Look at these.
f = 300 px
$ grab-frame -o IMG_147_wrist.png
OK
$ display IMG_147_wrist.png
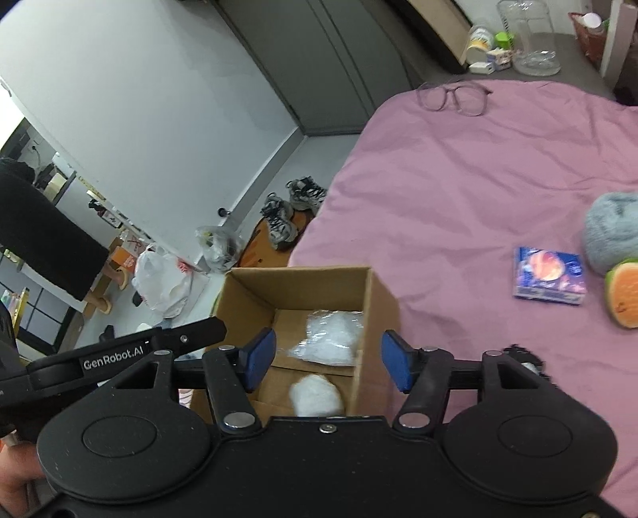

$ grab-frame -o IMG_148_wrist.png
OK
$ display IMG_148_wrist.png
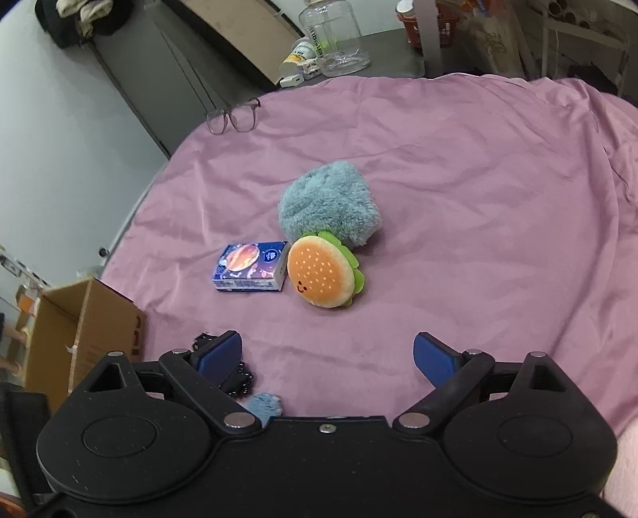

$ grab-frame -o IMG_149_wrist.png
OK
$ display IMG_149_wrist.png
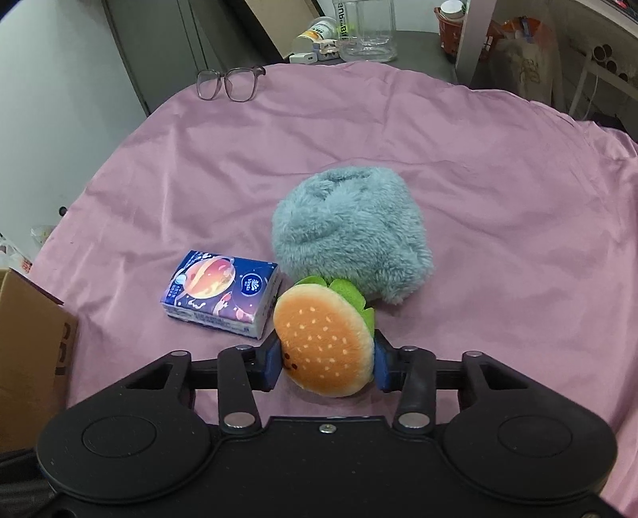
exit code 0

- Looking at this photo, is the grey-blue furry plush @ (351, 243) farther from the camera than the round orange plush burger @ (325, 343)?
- yes
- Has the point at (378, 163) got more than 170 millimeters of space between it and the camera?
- yes
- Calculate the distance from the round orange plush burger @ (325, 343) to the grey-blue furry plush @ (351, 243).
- around 47 millimeters
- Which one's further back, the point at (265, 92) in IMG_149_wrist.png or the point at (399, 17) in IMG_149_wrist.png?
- the point at (399, 17) in IMG_149_wrist.png
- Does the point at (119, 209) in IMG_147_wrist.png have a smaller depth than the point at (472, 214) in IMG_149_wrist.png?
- no
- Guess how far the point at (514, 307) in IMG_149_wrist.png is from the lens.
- around 157 millimeters
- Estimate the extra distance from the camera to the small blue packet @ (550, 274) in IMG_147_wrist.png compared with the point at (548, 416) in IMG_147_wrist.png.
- around 168 millimeters
